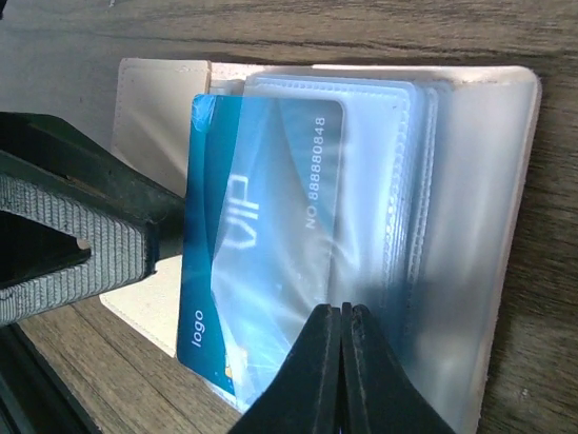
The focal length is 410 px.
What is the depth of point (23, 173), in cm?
10.4
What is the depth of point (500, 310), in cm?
8.6
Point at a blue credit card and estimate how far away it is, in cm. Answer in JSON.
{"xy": [265, 155], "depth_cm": 10.8}
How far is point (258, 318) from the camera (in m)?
0.109
